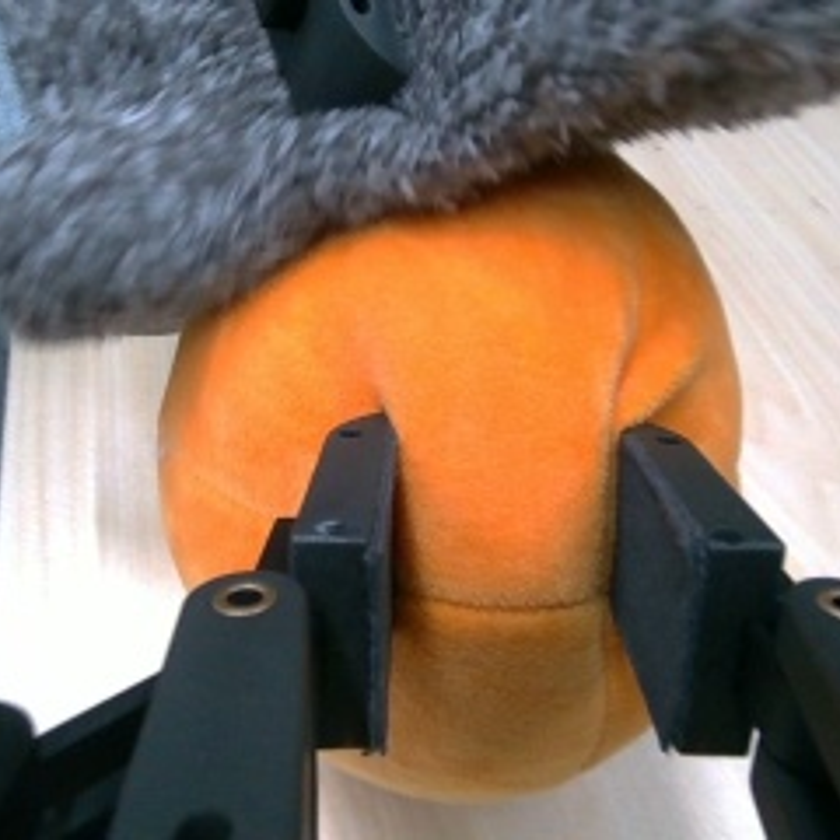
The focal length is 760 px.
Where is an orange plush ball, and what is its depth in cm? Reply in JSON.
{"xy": [456, 509], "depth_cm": 9.0}
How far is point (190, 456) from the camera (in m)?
0.11
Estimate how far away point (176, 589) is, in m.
0.20
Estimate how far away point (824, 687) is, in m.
0.06
